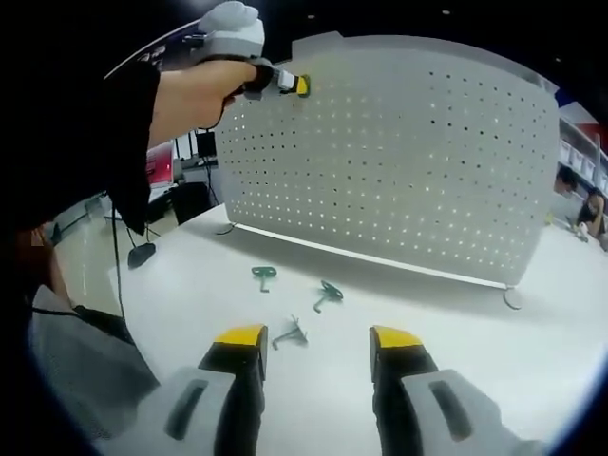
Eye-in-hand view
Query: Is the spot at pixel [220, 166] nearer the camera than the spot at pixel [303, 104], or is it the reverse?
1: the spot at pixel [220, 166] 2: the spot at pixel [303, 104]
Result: 2
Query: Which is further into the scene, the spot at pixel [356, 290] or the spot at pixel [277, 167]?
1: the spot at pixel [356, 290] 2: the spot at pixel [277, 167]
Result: 2
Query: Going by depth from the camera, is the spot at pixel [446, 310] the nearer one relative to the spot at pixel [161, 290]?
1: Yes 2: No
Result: 1
